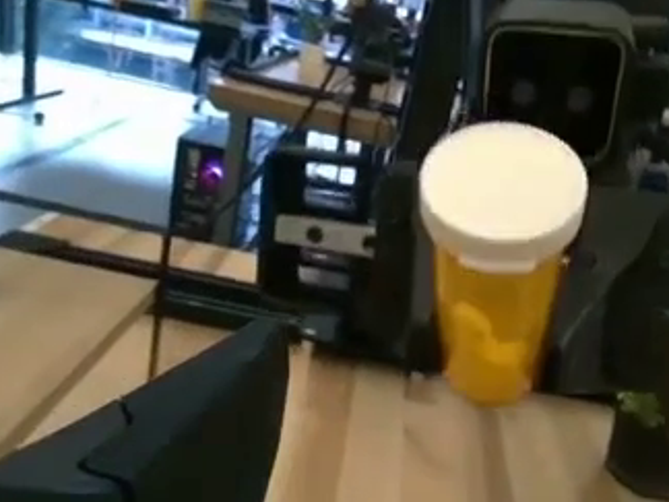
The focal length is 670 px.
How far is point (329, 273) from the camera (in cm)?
23.9
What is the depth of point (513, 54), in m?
0.218
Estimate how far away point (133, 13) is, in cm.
365.0
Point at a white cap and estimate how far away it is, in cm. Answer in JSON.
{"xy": [504, 178], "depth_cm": 10.8}
